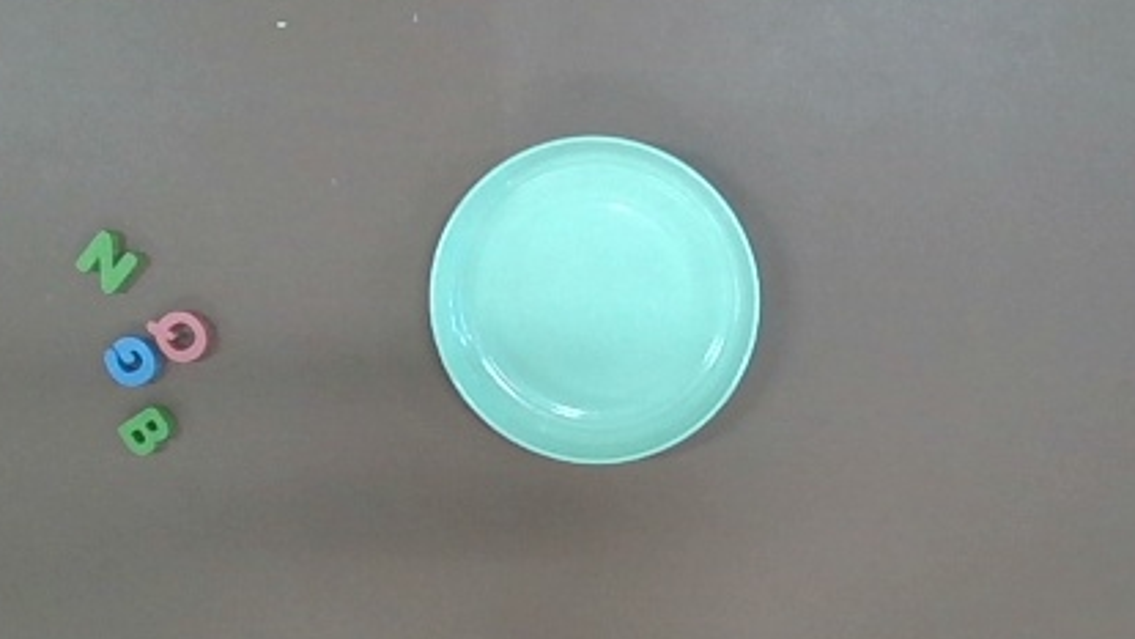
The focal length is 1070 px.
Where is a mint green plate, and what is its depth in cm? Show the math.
Pixel: (596, 272)
Edges: (431, 298), (758, 298)
Span in the image = 758 − 431 = 327 px
Actual span ≈ 19.7 cm
Depth = focal length × actual span ÷ span in the image = 1070 × 19.7 ÷ 327 = 64.5 cm
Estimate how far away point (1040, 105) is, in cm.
63.2
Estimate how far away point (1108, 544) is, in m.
0.680
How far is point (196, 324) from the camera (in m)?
0.668
